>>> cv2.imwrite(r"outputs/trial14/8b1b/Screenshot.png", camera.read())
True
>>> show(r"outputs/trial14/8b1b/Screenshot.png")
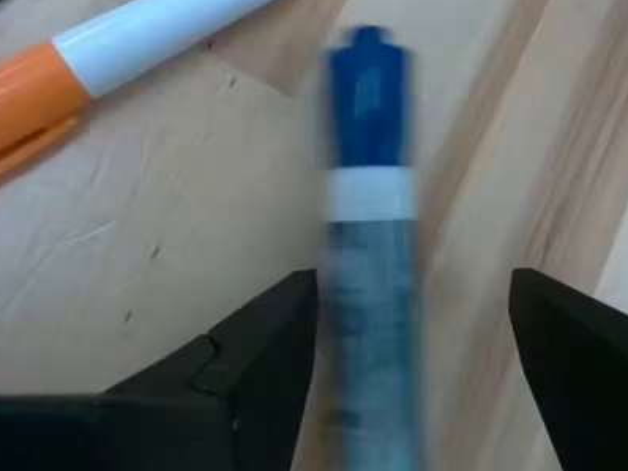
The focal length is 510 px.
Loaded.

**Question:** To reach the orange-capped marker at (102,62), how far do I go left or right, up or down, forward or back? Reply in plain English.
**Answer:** The hand-frame displacement from the fingertips to the orange-capped marker at (102,62) is 0.055 metres to the left, 0.049 metres up and 0.008 metres back.

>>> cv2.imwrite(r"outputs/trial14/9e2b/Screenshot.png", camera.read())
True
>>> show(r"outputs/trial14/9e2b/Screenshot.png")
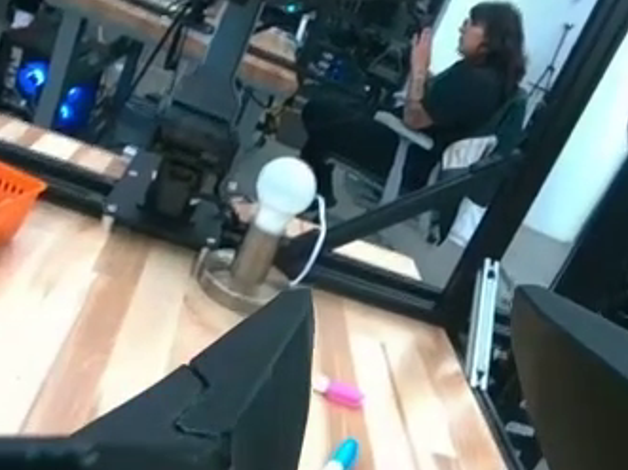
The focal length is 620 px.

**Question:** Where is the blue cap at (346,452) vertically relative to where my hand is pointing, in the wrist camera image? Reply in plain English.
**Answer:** Viewed through the wrist-mounted camera, the blue cap at (346,452) is displaced vertically from the gripper's boresight by 0.287 metres down.

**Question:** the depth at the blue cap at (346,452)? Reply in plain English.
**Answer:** From where the picture was taken, the blue cap at (346,452) is about 0.482 metres away.

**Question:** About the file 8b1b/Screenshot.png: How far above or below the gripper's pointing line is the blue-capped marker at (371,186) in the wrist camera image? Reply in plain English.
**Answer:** According to the wrist camera, the blue-capped marker at (371,186) sits relative to the claw's center line at 0.027 metres up.

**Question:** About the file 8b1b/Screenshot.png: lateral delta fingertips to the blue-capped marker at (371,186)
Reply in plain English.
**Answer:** The horizontal offset in the image from the tool tip to the blue-capped marker at (371,186) is 0.010 metres to the left.

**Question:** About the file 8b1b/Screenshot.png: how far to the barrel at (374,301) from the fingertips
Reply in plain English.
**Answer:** The gap between the jaw tips and the barrel at (374,301) is about 0.019 metres.

